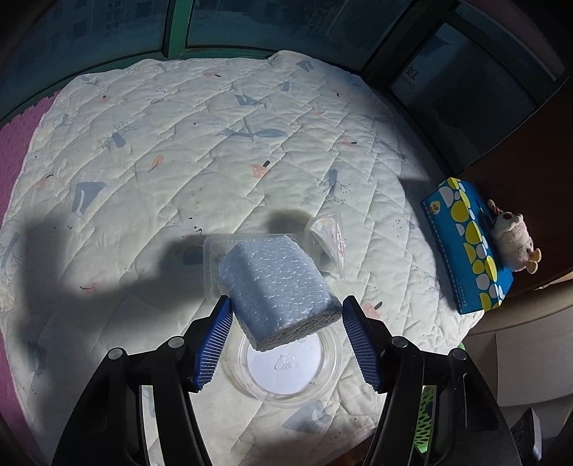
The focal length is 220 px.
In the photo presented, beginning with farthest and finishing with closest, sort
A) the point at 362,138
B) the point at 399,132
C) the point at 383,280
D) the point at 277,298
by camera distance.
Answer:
the point at 399,132, the point at 362,138, the point at 383,280, the point at 277,298

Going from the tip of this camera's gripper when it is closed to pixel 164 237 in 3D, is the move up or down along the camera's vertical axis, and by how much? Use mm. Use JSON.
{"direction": "up", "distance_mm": 41}

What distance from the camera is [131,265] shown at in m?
0.17

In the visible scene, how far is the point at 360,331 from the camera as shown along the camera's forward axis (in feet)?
0.30

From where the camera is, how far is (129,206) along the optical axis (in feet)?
0.61

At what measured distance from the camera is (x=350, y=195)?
0.955 feet

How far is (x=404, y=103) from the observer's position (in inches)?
22.03

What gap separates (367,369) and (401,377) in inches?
0.90

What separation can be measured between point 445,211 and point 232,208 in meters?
0.33

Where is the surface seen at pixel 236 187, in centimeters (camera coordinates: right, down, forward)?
(-5.6, -6.3, 23.8)

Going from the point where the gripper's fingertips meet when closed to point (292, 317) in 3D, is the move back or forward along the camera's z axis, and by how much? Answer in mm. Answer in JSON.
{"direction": "back", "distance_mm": 27}

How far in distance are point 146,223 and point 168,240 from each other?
3.2 cm

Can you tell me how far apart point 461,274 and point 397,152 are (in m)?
0.28

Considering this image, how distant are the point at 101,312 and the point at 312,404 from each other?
21.8 centimetres

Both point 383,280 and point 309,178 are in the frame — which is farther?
point 309,178

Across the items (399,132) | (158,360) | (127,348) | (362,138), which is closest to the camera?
(158,360)

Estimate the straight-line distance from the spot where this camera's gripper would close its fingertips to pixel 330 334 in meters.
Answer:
0.11

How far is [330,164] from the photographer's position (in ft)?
0.99

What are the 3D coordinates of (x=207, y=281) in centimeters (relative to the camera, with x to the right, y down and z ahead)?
(-7.2, 3.5, 19.0)

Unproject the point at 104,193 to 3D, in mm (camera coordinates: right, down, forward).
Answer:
(-202, -56, 179)

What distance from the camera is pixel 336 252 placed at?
0.21m

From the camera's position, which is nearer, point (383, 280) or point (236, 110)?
point (383, 280)

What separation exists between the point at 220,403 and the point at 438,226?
0.40 meters

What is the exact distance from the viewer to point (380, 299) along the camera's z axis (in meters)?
0.24

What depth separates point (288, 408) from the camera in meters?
0.17

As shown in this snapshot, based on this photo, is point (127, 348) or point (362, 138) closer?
point (127, 348)

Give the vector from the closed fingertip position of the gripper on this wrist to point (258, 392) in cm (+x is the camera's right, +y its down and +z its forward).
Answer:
(-2.4, 9.9, 3.4)
